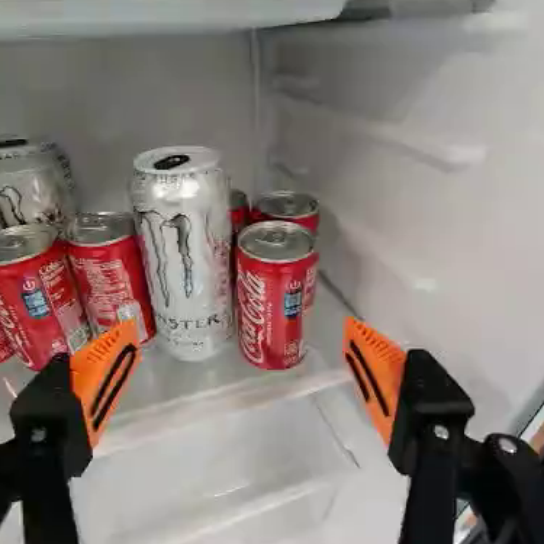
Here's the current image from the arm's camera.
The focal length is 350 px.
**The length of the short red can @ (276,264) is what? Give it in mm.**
112 mm

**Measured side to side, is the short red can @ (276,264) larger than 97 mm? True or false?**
false

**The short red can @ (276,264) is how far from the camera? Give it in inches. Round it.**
9 in

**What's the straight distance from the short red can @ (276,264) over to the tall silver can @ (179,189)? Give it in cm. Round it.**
8 cm

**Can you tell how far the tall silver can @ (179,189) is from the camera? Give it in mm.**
205 mm

